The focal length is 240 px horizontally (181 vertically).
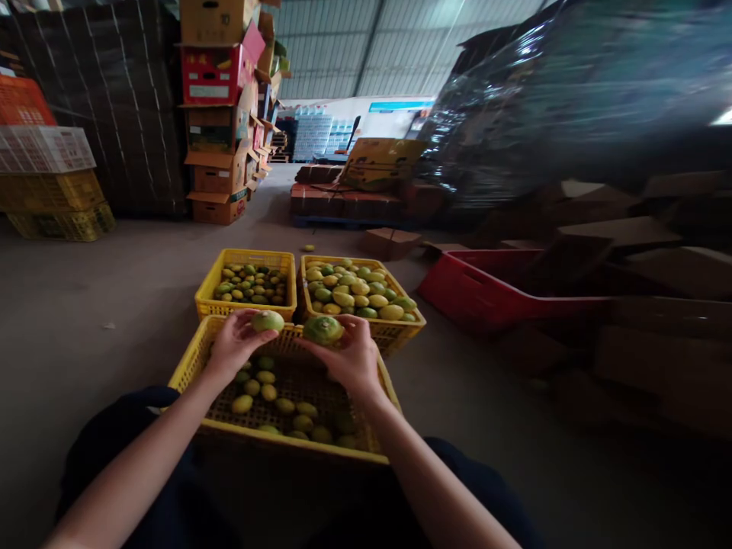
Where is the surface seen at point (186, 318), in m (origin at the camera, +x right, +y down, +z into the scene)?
(-0.745, 0.283, 0.900)

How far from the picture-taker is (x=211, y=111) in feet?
4.16

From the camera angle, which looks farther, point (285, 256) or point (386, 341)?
point (285, 256)

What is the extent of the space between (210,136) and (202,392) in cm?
197.9

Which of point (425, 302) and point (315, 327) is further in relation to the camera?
point (425, 302)

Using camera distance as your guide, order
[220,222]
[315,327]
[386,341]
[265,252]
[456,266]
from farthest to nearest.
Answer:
[220,222] → [456,266] → [265,252] → [386,341] → [315,327]

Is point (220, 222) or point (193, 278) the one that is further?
point (220, 222)

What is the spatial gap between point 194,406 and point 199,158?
196.6 centimetres

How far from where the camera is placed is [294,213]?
6.656 feet

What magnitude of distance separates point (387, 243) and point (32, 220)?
2458 millimetres

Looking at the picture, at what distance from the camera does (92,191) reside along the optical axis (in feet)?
3.47

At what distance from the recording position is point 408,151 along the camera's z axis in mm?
2400

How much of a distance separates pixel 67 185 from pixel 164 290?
1.16m

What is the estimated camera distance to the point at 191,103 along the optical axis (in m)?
1.16

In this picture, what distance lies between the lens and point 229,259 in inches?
40.91

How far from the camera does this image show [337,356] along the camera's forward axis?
1.125ft

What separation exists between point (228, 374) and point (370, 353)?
0.18 meters

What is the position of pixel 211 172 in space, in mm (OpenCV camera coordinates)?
(-1033, -1032, 1519)

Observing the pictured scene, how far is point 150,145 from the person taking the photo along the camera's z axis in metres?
1.22

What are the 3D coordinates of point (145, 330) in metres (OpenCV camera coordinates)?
(-0.827, 0.327, 0.735)

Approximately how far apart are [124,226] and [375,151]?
2.22m

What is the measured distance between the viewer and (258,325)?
0.33m

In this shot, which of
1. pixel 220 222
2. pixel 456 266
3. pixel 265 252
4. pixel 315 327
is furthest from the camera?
pixel 220 222
